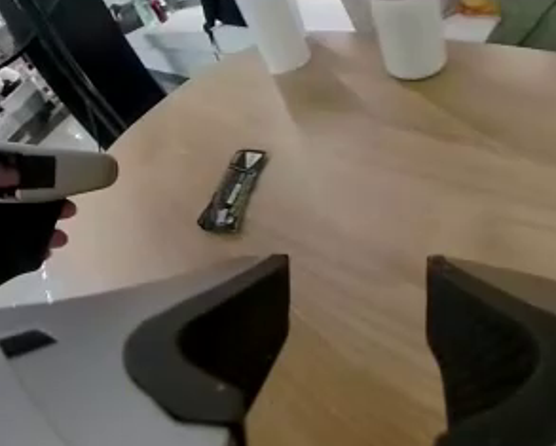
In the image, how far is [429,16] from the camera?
18.0 centimetres

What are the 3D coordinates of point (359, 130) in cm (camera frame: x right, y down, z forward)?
(7.1, -8.1, 23.9)

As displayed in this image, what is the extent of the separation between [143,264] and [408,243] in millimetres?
227

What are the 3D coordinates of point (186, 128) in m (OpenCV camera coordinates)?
(-0.126, -0.120, 0.377)

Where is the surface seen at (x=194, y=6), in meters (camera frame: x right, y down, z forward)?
(-0.501, -1.054, 1.219)

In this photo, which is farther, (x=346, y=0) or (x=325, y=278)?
(x=346, y=0)

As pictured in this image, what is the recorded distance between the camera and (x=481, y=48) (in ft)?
0.708

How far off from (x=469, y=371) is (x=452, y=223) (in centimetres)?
11.6

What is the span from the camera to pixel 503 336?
56 mm

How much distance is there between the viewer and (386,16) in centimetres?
19.6

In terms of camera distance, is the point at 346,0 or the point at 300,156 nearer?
the point at 300,156

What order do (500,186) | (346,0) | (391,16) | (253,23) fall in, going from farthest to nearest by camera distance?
(346,0), (253,23), (391,16), (500,186)

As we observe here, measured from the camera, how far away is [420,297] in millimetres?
156

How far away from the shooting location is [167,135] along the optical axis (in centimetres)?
38.9

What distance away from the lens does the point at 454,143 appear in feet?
0.612

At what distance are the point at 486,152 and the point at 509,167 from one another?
0.070 ft

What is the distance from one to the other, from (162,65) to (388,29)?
5.698ft

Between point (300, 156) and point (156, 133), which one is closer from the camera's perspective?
point (300, 156)

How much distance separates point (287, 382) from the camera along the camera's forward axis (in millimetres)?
171

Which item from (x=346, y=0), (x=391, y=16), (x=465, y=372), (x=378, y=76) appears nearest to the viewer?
(x=465, y=372)

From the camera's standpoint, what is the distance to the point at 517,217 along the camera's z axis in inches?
5.61

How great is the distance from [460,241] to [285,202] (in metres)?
0.134
